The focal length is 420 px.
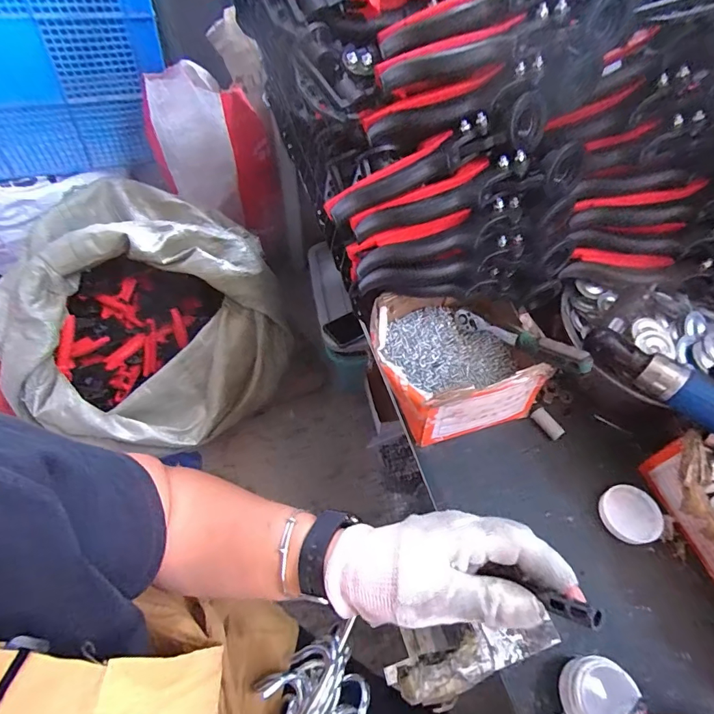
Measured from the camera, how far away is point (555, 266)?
0.408m

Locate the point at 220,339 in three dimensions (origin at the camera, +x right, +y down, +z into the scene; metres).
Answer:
(-0.249, -0.031, 0.767)

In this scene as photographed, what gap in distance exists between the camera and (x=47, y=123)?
0.776 meters

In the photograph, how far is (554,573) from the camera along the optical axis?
0.237 m

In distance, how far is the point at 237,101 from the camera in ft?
2.594

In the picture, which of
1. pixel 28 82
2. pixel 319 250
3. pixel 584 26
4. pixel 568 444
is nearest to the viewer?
pixel 584 26

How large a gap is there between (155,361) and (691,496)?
88.9 cm

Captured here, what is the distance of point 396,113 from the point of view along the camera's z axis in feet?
1.266

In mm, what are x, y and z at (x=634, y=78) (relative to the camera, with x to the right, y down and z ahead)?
(246, -247, 373)

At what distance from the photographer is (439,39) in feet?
1.203

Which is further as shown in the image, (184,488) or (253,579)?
(184,488)

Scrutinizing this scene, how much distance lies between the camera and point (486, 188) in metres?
0.366

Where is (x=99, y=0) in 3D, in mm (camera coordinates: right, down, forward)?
(-417, -578, 681)

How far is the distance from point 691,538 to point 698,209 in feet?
0.957

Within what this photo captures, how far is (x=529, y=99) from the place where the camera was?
1.146 ft

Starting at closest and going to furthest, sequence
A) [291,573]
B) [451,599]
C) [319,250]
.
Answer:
[451,599], [291,573], [319,250]

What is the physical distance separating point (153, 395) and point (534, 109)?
2.347 feet

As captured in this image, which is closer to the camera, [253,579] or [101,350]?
[253,579]

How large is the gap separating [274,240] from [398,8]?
78.3 cm

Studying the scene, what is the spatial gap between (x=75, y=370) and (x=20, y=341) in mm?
130

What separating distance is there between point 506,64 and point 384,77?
0.340ft

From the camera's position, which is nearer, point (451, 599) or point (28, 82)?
point (451, 599)

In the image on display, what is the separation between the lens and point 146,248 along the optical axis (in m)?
0.729
